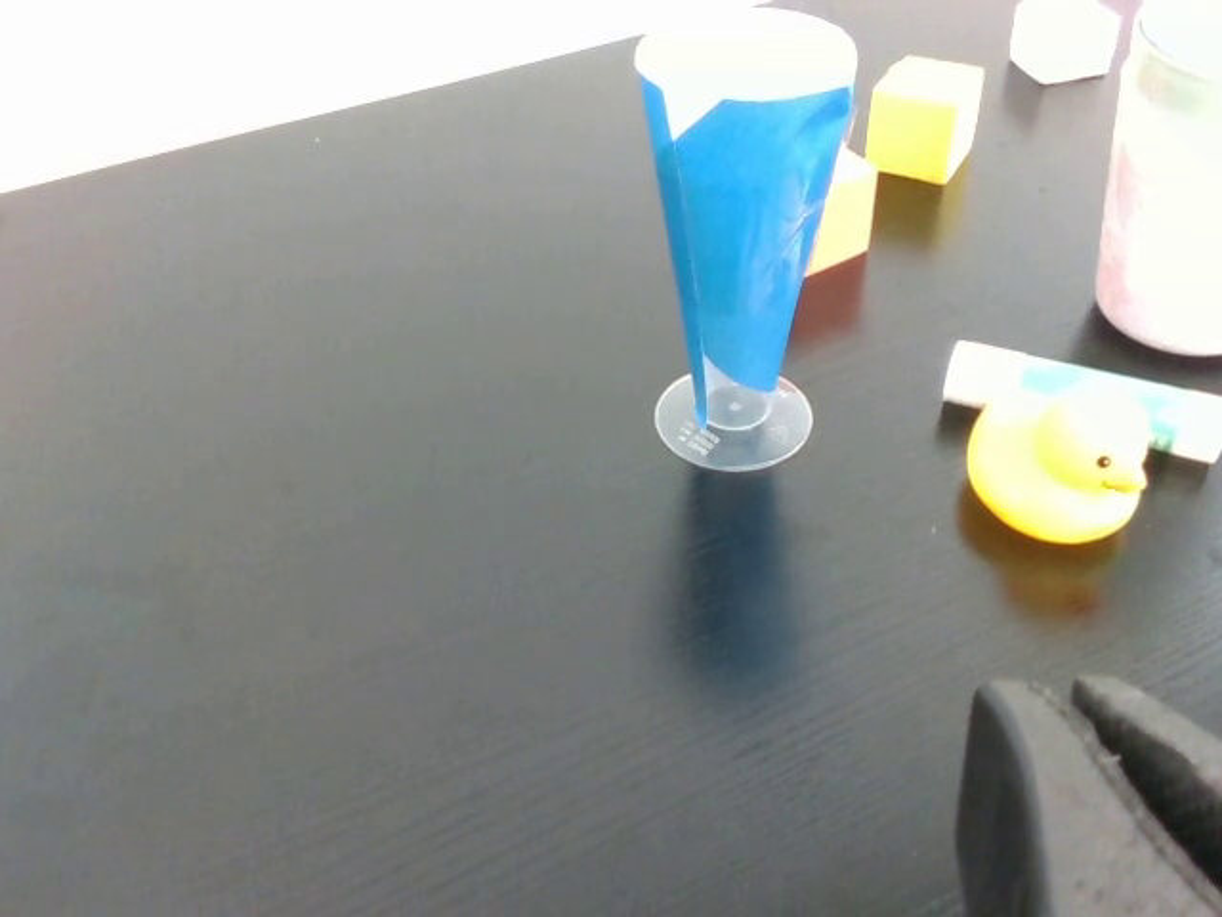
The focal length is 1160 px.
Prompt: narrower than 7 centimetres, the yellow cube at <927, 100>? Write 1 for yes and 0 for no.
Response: 1

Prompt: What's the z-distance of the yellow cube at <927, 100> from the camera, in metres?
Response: 0.466 metres

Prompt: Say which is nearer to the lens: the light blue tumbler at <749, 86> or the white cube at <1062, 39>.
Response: the light blue tumbler

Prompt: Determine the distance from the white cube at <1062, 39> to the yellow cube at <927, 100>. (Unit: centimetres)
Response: 13.8 centimetres

